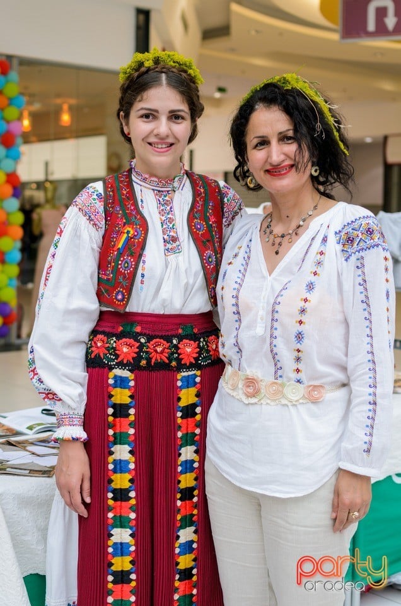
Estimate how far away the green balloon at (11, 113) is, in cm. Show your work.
Opposite edges: (2, 113), (20, 113)
Real size ≈ 18.2 cm
Apparent size = 20 − 2 = 18 px
Focal length ≈ 680 px
Distance from the camera = focal length × real size / apparent size = 680 × 18.2 / 18 = 687.6 cm
